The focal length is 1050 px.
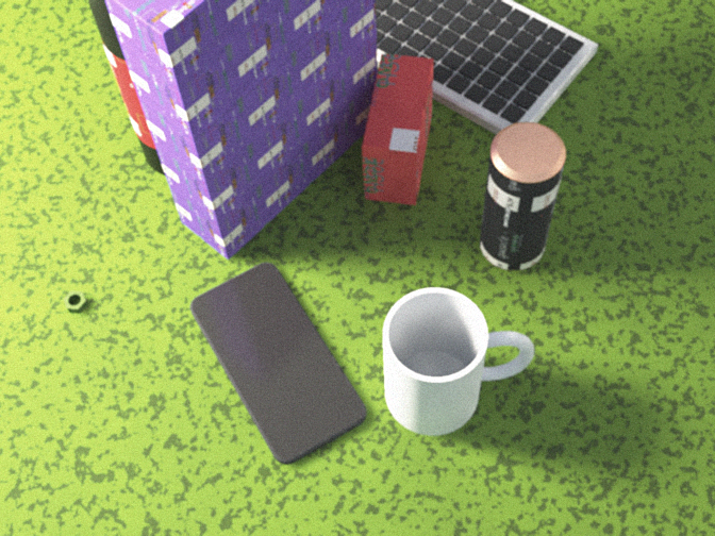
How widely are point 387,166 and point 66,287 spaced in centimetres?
28.1

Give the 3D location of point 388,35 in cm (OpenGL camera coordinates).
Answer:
(2.9, 21.3, -96.2)

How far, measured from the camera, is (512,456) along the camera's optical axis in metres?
0.775

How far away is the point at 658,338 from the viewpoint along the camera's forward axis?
0.817m

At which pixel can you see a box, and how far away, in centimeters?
(397, 129), 83.1 centimeters

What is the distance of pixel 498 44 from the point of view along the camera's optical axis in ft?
3.112

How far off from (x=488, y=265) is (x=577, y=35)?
248 mm

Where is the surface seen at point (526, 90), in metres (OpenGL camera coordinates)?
(0.147, 0.155, -0.921)

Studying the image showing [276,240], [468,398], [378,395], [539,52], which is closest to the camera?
[468,398]

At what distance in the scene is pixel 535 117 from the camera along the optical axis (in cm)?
91.2

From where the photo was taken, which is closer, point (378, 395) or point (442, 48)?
point (378, 395)

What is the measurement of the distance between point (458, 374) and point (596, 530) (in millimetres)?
160

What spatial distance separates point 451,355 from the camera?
2.666 ft

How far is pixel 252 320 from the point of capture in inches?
32.66

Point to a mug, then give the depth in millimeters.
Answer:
(441, 350), 812 millimeters

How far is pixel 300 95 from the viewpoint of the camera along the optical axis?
0.800 metres

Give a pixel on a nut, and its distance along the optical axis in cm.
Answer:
[73,297], 85.1 cm

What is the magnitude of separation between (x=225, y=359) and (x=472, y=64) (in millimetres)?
349

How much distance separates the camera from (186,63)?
0.666 m

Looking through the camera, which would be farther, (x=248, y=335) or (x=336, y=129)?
(x=336, y=129)

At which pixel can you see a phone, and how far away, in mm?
(278, 363), 810 mm
